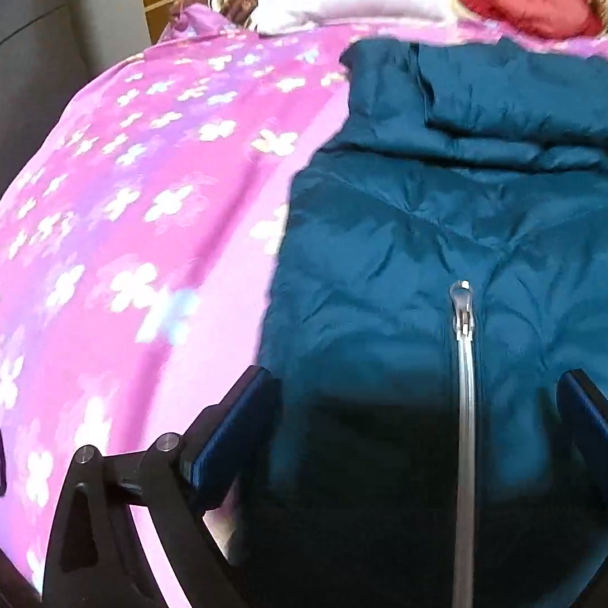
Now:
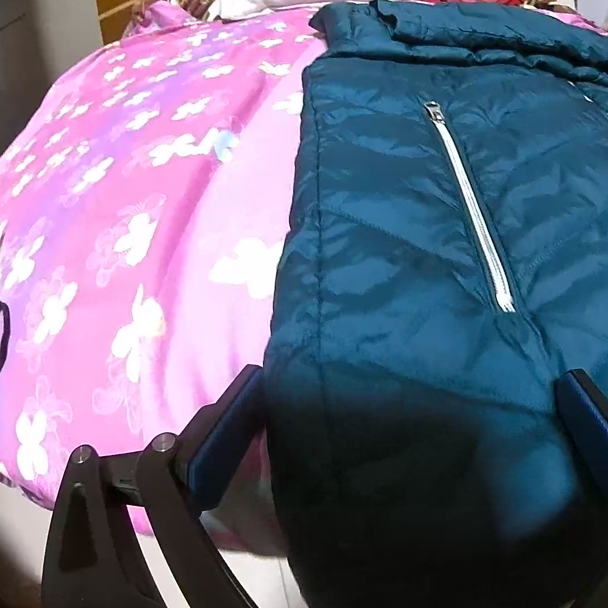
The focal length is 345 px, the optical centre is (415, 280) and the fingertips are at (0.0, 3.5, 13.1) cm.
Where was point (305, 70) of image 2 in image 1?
[296, 177]
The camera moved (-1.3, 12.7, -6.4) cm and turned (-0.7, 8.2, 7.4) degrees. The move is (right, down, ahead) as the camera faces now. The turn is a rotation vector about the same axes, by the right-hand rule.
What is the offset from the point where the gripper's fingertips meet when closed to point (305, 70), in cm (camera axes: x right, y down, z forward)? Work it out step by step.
Same point in image 1: (296, 177)
Lens distortion: too large to triangulate
Depth by eye ≈ 24.3 cm
Right of the camera ≈ -9.3 cm
Down from the camera ≈ -17.9 cm
Offset = (right, down, depth) - fingertips = (-9.3, -17.9, 24.3) - (0.0, 3.5, 13.1) = (-9.3, -21.4, 11.2) cm
Between the fingers? no
